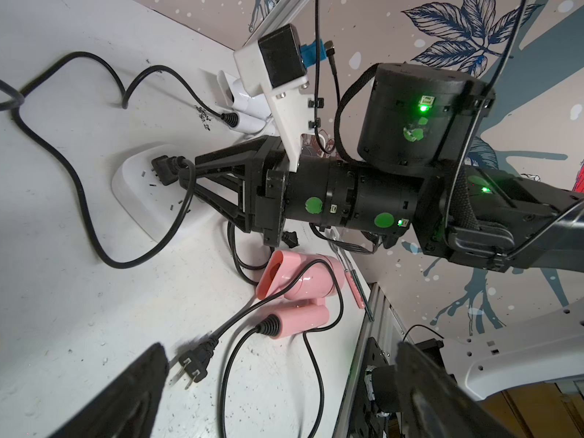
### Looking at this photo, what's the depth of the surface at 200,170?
8.4 inches.

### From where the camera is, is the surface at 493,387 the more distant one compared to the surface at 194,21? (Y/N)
N.

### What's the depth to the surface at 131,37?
14.1 inches.

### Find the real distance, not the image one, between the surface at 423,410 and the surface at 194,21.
28.0 inches.

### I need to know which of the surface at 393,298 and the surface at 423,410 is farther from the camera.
The surface at 393,298.

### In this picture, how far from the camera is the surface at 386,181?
7.9 inches.

